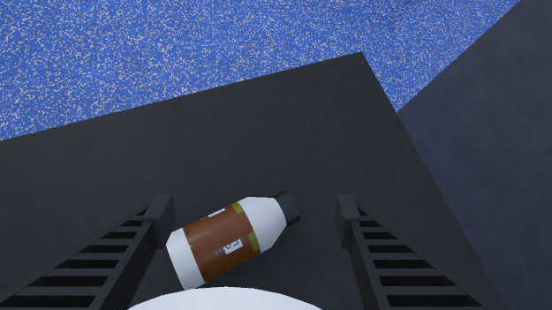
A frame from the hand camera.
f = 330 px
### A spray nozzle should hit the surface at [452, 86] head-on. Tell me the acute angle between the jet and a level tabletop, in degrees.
0

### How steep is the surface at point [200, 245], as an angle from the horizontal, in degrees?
6

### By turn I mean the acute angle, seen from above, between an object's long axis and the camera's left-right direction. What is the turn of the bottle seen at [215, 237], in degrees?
27

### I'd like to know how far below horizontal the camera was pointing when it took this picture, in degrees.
68

